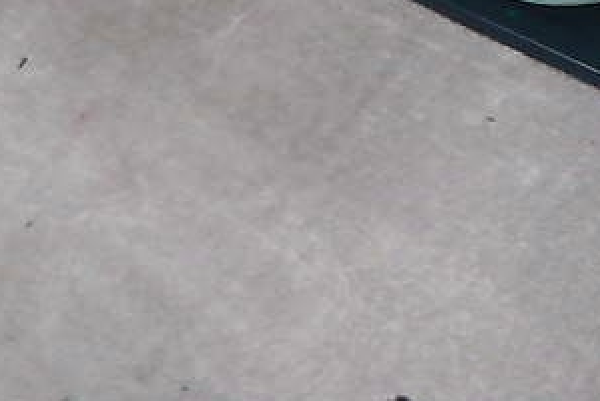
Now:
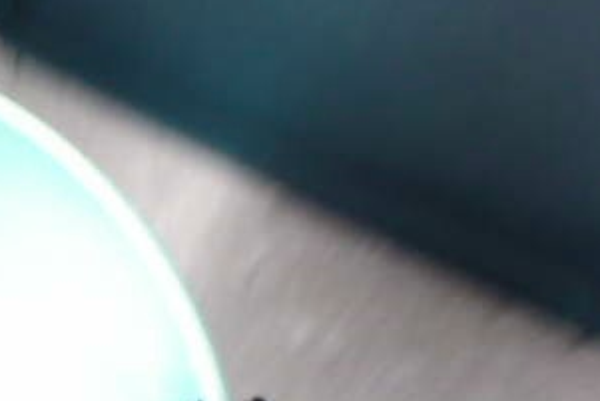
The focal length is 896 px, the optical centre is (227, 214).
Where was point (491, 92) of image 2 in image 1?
out of view
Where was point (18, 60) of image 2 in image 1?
out of view
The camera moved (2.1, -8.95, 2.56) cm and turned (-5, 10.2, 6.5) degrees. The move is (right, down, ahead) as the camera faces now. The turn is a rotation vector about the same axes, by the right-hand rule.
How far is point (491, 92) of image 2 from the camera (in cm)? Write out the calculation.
In image 1: out of view, so can't triangulate
Depth by eye ≈ 30.0 cm
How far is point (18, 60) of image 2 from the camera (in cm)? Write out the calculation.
In image 1: out of view, so can't triangulate
Depth by eye ≈ 33.3 cm
